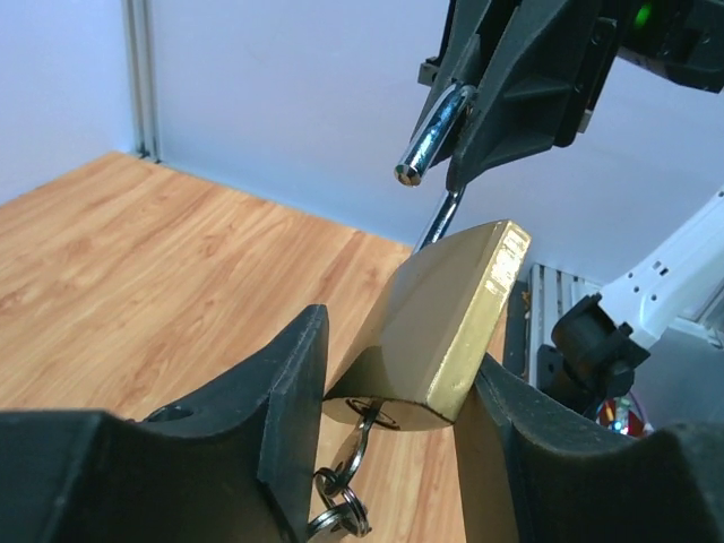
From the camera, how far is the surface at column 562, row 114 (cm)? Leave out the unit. 19.4
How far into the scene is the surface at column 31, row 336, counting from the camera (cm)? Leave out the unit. 52.7
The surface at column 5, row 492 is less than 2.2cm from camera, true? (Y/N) N
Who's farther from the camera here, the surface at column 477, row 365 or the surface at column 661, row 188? surface at column 661, row 188
